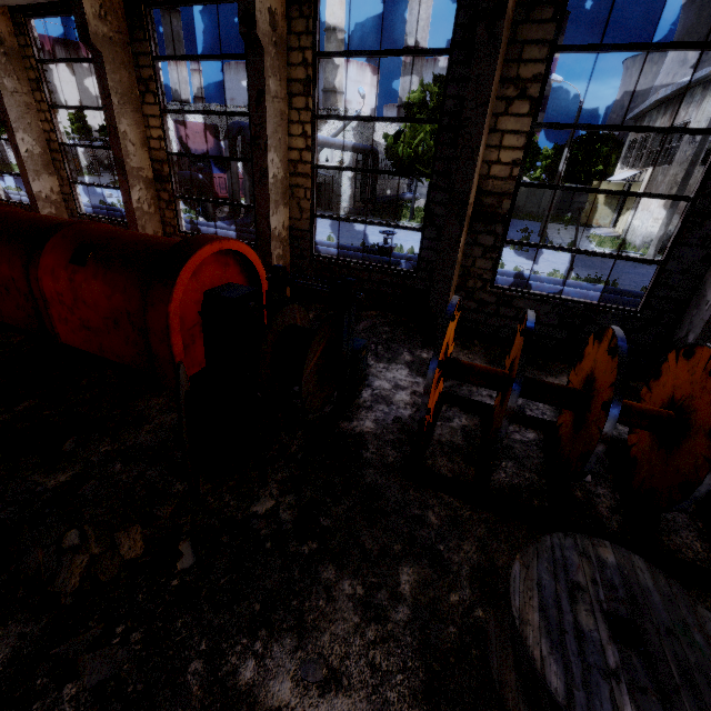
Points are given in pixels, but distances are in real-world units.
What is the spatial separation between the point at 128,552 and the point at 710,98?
32793 millimetres

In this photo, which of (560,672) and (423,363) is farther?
(423,363)

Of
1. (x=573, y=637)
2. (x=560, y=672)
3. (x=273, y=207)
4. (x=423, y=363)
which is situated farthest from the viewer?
(x=273, y=207)

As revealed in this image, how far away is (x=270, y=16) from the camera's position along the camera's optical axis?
6.84 m

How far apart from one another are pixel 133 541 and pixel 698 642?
475cm

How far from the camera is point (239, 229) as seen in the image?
1487 centimetres

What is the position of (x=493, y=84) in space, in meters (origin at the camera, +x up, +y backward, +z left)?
(4.44, -5.83, -2.27)

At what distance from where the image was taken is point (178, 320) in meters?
5.33

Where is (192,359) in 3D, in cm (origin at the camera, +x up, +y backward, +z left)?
(-7, -616, 282)

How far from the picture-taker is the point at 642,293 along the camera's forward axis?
10375mm

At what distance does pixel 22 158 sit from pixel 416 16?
97099mm

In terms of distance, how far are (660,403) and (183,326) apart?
6.84 m

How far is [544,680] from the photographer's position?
90.0 inches

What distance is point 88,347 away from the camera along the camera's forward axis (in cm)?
662

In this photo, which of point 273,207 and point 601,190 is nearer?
point 601,190

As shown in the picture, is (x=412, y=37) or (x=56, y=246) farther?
(x=412, y=37)

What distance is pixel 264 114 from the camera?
7.40 metres

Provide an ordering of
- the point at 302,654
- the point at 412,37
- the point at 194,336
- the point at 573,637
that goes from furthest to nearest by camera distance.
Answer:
the point at 412,37
the point at 194,336
the point at 302,654
the point at 573,637

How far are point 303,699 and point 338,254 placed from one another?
37.6 feet

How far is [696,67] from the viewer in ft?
253

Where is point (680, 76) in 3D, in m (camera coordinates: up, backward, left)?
(62.63, -79.69, -72.84)

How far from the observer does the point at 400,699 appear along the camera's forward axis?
2715mm

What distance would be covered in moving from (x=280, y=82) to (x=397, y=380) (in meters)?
6.74
